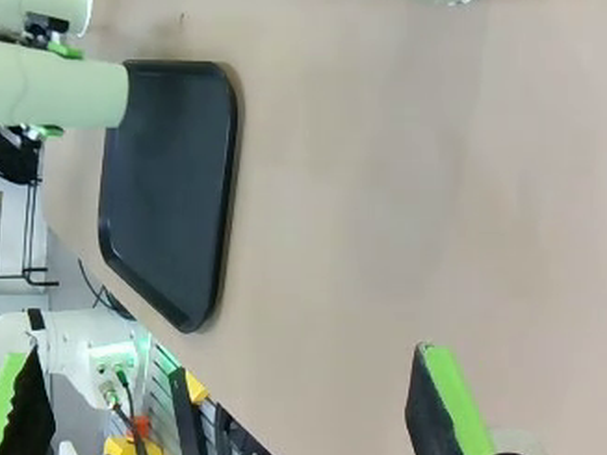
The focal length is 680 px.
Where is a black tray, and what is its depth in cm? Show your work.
Pixel: (171, 149)
Edges: (154, 306), (179, 62)
Span in the image = sqrt((179 - 154)^2 + (306 - 62)^2) = 245 px
Actual span: about 26.2 cm
Distance from the camera = focal length * actual span / span in the image = 680 * 26.2 / 245 = 72.7 cm
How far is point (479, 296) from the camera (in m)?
0.351
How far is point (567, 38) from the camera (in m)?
0.303
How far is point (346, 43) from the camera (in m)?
0.465
